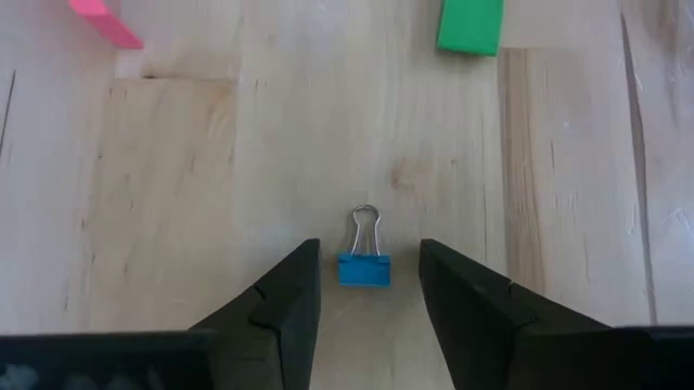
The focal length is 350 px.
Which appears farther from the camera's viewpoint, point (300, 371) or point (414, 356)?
point (414, 356)

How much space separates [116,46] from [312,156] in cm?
7.6

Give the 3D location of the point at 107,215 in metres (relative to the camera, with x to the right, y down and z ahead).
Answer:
(-0.074, 0.007, 0.110)

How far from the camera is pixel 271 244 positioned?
0.108 metres

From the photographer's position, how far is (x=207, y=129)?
0.368 ft

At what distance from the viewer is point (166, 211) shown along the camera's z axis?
11.0 cm

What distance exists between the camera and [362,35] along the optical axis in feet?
0.376

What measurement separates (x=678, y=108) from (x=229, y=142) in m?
0.142

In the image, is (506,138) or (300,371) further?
(506,138)

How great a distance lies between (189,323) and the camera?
0.106 meters

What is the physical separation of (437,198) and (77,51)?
0.127 metres

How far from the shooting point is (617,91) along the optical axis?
111mm

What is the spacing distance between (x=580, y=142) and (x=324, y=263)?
88 mm

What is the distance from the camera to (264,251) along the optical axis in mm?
108

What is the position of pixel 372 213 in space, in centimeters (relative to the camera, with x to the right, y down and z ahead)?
(0.8, 0.7, 10.8)

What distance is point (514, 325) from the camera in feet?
0.200
